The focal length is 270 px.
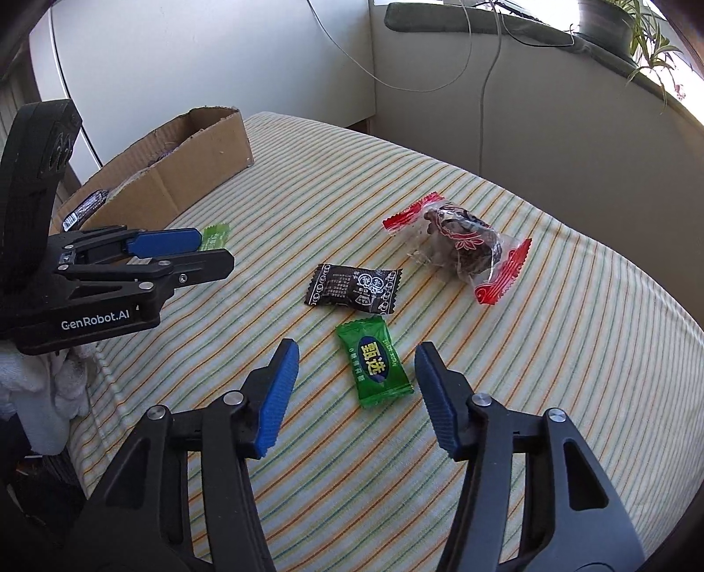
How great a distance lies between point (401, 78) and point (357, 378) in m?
0.636

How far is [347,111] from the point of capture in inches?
22.00

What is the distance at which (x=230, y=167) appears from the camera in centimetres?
23.6

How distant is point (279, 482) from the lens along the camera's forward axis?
9.3 centimetres

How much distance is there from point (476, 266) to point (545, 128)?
454 mm

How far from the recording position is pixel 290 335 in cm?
14.0

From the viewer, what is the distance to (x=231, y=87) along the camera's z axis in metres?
0.337

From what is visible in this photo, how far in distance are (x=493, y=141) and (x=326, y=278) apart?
50.6cm

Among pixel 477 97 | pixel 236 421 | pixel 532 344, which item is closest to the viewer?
pixel 236 421

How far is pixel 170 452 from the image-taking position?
1.99 inches

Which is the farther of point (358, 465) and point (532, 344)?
point (532, 344)

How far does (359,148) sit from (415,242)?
0.138 meters

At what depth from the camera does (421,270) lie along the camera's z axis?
157 millimetres

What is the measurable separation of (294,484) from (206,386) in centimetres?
6.9

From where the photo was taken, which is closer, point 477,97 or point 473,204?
point 473,204

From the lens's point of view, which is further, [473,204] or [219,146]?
[219,146]

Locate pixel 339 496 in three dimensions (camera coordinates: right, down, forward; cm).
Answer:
(-0.6, 9.5, 8.9)

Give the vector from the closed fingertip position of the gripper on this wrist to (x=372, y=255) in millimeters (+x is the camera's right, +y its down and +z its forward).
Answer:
(11, -50, 38)

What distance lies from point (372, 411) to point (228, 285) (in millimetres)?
117

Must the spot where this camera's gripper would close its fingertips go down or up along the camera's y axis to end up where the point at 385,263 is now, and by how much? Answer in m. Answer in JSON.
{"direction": "up", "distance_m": 0.045}

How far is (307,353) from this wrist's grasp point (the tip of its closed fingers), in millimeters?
25

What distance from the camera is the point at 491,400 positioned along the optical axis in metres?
0.070

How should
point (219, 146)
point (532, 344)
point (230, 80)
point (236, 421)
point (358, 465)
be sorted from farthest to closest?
1. point (230, 80)
2. point (219, 146)
3. point (532, 344)
4. point (358, 465)
5. point (236, 421)

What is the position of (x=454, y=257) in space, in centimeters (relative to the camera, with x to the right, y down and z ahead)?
(5.4, -1.1, 13.6)

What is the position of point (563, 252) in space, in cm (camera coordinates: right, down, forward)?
(15.3, -1.8, 15.2)

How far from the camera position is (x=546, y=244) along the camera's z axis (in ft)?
0.519

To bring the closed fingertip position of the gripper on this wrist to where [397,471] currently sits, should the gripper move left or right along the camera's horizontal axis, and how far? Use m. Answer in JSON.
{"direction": "right", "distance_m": 0.019}
